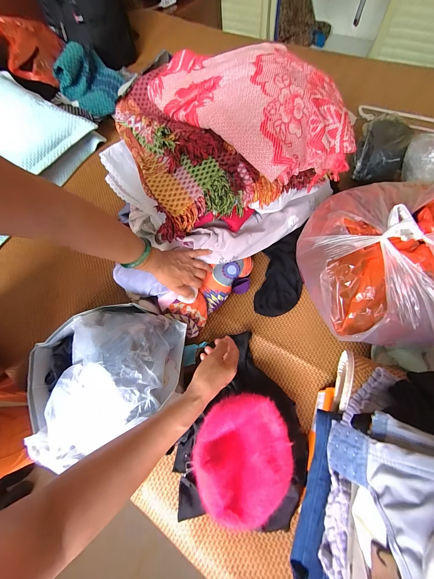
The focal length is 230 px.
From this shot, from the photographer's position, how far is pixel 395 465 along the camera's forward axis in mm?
236

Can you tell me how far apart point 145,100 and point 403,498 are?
2.759 feet

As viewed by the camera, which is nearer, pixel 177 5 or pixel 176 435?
pixel 176 435

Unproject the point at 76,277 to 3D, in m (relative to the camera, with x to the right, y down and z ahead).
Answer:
(-0.417, -0.035, 0.695)

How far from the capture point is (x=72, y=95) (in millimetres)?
1043

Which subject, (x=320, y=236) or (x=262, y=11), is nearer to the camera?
(x=320, y=236)

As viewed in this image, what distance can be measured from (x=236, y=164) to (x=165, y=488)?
657mm

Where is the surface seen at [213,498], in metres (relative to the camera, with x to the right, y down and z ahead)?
(-0.005, 0.344, 0.386)

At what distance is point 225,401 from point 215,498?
14.3 cm

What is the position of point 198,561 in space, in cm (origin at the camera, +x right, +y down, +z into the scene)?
(-3.4, 49.9, 43.0)

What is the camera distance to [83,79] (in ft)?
3.398

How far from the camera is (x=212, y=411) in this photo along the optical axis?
0.442 m

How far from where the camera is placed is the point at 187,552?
43.5 cm

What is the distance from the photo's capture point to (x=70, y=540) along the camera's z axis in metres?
0.241

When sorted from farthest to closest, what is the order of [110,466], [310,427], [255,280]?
[255,280] > [310,427] > [110,466]

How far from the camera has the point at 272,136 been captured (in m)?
0.416

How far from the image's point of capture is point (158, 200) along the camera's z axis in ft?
1.559

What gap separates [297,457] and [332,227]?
1.492 feet

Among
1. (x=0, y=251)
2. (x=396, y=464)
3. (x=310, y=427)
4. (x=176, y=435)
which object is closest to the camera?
(x=396, y=464)

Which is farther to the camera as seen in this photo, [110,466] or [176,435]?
[176,435]

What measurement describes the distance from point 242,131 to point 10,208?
0.375 m

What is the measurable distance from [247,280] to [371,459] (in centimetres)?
42.7

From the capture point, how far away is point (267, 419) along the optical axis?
18.27 inches
